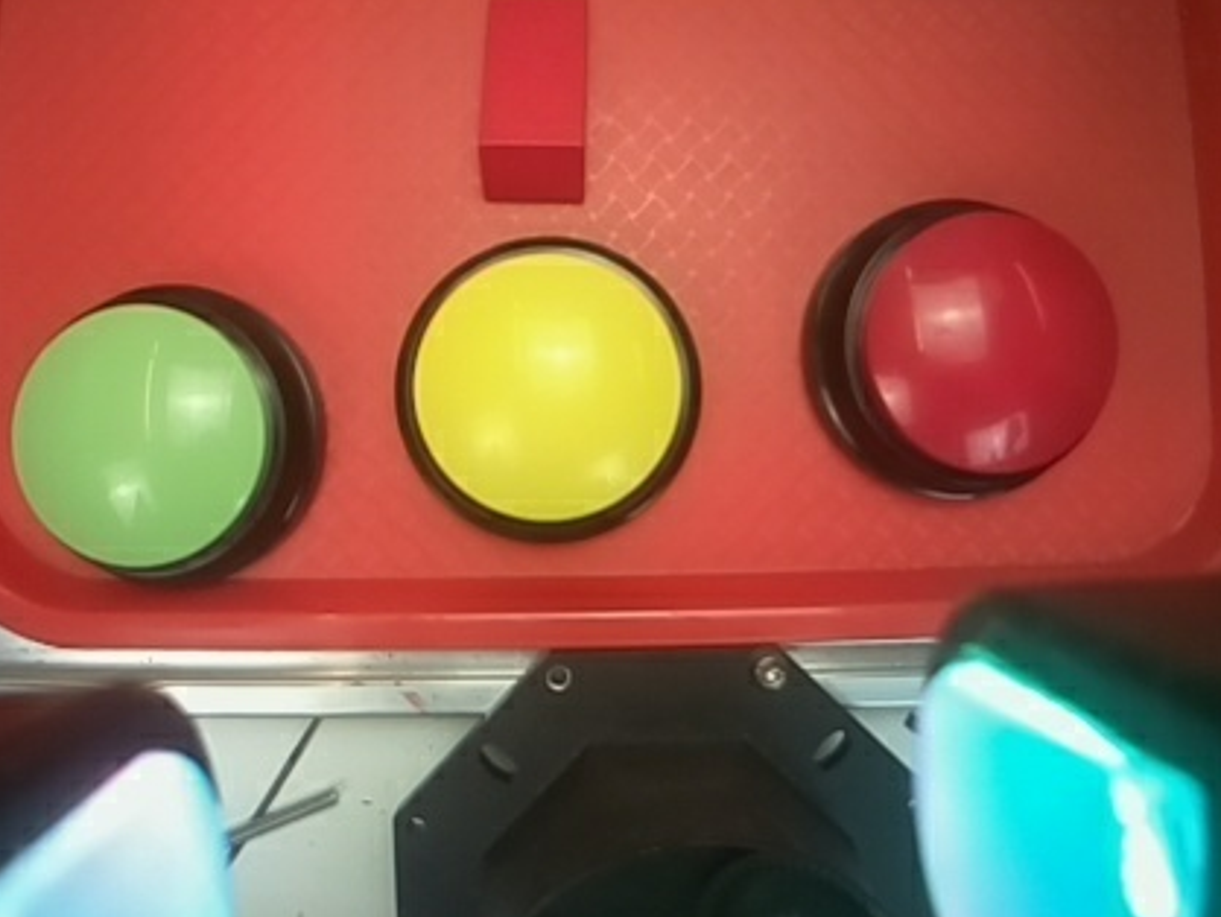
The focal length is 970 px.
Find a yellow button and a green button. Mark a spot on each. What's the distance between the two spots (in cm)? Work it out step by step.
Yellow button: pixel (550, 392), depth ~ 25.2 cm
Green button: pixel (147, 439), depth ~ 25.1 cm
Offset in the image plane ~ 10.7 cm
Depth offset = 25.2 - 25.1 = 0.1 cm
Straight-line distance = sqrt(offset in the image plane**2 + depth offset**2) = sqrt(10.7**2 + 0.1**2) = 10.7 cm
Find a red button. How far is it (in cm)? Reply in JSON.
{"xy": [968, 343], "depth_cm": 25.5}
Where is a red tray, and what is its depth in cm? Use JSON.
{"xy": [167, 33], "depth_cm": 29.0}
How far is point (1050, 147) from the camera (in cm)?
29.3
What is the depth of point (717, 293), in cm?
28.8
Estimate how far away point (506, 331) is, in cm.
25.4
